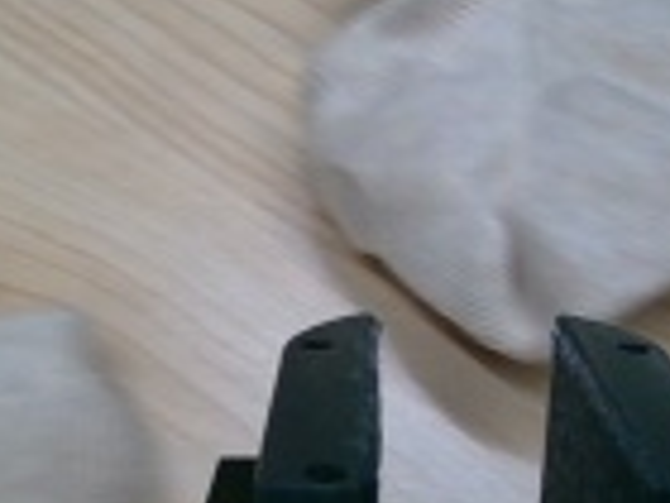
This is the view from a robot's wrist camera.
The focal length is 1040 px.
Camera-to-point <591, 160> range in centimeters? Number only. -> 14
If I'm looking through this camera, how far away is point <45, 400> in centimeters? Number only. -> 14
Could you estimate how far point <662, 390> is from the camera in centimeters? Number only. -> 9
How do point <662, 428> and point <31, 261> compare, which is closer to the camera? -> point <662, 428>
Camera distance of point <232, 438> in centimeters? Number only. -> 14
